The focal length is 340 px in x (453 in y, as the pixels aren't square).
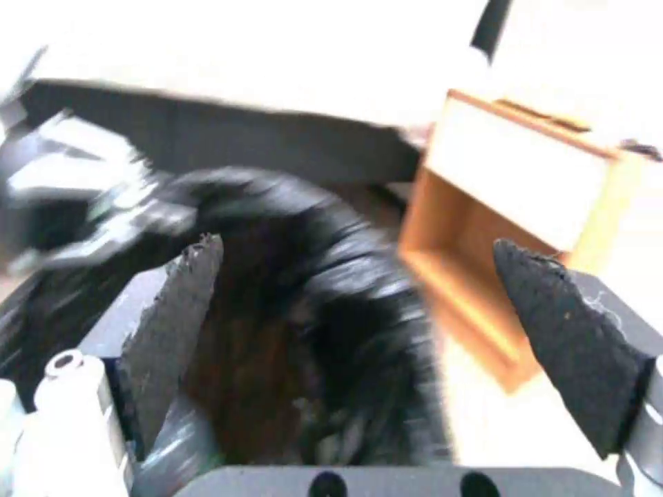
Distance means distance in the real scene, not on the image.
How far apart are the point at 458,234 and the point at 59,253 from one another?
1.142 m

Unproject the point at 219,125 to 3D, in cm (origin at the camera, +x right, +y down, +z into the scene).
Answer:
(-21.9, -18.1, 65.6)

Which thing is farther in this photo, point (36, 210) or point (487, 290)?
point (487, 290)

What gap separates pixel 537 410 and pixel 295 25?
31.52 inches

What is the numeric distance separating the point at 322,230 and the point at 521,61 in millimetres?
1098

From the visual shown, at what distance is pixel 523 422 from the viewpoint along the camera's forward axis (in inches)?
28.43

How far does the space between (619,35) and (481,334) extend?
0.675 meters

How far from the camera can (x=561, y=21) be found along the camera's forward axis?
94.9 cm

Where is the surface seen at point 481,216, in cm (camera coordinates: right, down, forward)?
(50.0, -8.1, 113.2)

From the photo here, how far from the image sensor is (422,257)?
3.410 ft

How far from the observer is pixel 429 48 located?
76.2cm

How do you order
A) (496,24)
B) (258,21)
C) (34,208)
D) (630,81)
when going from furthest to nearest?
1. (496,24)
2. (630,81)
3. (258,21)
4. (34,208)

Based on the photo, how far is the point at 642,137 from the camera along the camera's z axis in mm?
845

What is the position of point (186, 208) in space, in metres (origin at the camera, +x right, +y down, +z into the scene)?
(-0.099, -0.020, 0.228)

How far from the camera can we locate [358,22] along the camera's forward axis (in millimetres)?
679

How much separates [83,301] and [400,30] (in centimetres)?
70.0

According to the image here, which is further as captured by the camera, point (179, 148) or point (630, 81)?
point (630, 81)

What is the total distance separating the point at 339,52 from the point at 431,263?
558 mm

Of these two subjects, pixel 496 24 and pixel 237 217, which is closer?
pixel 237 217

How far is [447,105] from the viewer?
840mm

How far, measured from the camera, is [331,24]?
0.651 metres

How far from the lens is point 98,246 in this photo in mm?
195

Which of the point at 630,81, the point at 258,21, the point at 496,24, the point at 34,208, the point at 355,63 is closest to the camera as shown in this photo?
the point at 34,208
